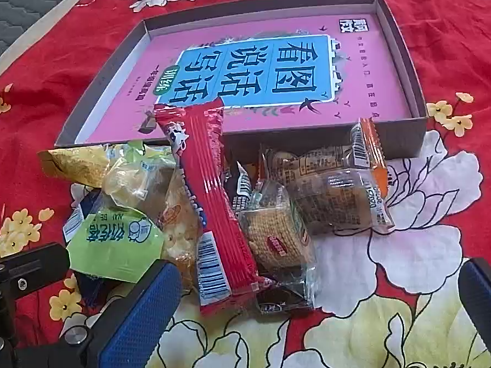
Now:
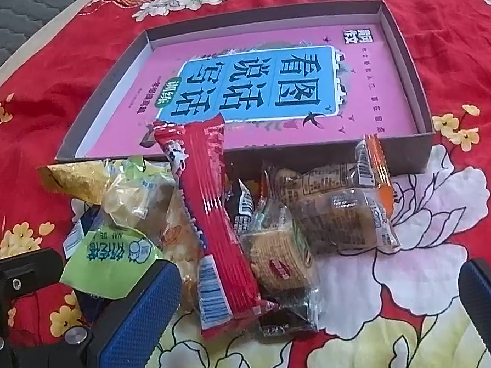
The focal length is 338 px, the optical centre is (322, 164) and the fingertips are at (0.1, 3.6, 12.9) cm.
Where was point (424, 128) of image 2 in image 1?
[418, 113]
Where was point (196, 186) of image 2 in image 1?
[196, 166]
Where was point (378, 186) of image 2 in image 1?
[373, 167]
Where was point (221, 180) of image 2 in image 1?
[221, 161]
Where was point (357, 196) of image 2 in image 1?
[353, 177]
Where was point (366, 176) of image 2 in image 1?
[361, 157]
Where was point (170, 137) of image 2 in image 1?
[171, 119]
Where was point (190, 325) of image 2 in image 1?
[189, 305]
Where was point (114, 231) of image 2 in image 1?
[114, 213]
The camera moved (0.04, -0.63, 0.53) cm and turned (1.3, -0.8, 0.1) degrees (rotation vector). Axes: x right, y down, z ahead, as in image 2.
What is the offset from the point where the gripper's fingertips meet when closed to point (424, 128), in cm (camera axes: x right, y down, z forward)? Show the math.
In image 1: (418, 113)
Lens distortion: small
Without the rotation = (418, 113) rotated by (-1.3, 0.8, -0.1) degrees = (423, 120)
Shift in y = 120 - 128 = -8 px, too small to triangulate
Depth by eye ≈ 22.6 cm
Right of the camera ≈ 7.1 cm
Down from the camera ≈ -2.5 cm
From the fingertips = (right, down, depth) - fingertips = (7.1, -2.5, 22.6) - (0.1, 3.6, 12.9) = (7.0, -6.1, 9.7) cm
Would closing now pinch that exact spot? no
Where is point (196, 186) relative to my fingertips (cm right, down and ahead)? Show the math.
In image 1: (196, 166)
Lens distortion: too large to triangulate
Depth by eye ≈ 14.5 cm
Right of the camera ≈ -5.7 cm
Down from the camera ≈ 1.0 cm
From the fingertips = (right, down, depth) - fingertips = (-5.7, 1.0, 14.5) - (0.1, 3.6, 12.9) = (-5.8, -2.6, 1.6) cm
Would closing now pinch that exact spot? no
